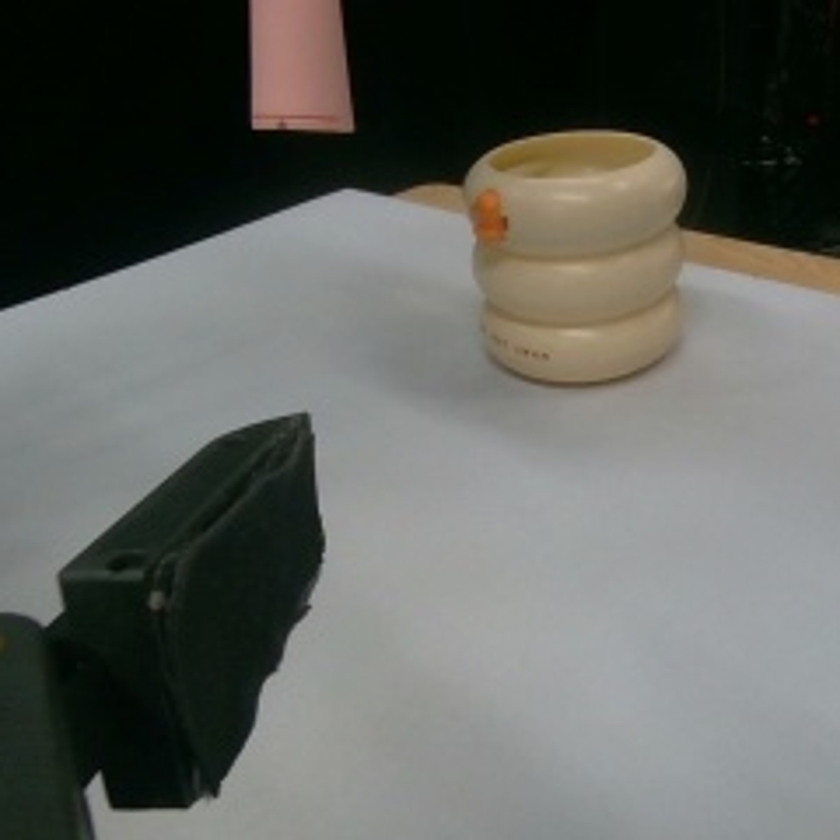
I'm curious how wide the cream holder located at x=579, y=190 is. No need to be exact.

4 inches

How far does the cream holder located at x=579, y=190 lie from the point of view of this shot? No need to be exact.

12 inches

